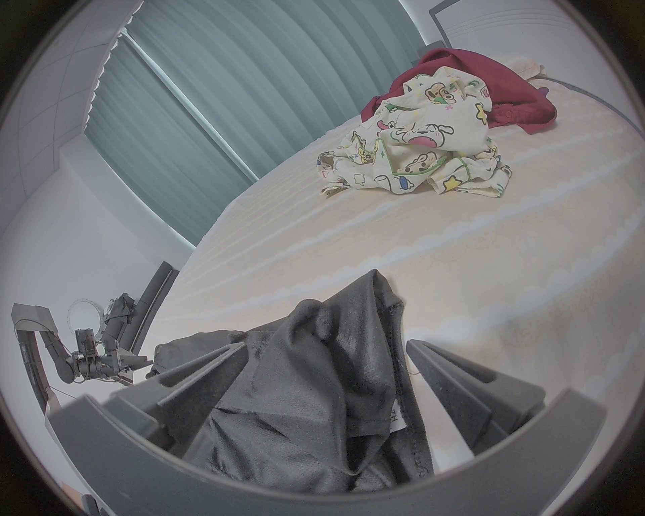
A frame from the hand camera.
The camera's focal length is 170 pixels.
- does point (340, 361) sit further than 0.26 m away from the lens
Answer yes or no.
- No.
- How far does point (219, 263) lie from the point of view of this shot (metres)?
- Roughly 0.464 m.
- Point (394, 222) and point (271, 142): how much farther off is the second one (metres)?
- Roughly 1.087 m.
